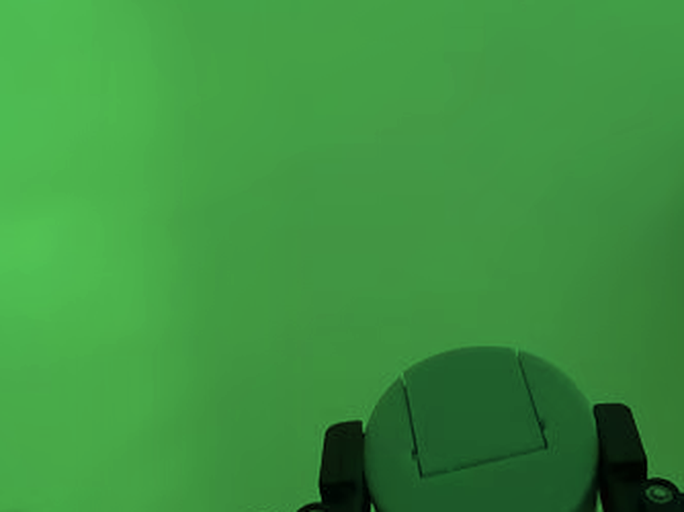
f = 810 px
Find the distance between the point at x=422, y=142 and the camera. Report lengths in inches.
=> approx. 23.9 inches
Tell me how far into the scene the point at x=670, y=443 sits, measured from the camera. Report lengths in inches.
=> approx. 28.3 inches
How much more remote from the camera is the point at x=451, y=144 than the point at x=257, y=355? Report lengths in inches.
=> approx. 3.2 inches
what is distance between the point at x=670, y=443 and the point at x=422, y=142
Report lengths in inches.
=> approx. 14.5 inches
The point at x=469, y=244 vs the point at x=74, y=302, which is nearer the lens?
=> the point at x=74, y=302
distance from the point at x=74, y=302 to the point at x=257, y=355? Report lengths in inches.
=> approx. 4.6 inches
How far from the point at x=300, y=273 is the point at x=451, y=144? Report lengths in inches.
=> approx. 6.4 inches
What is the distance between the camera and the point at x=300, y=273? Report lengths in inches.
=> approx. 21.9 inches
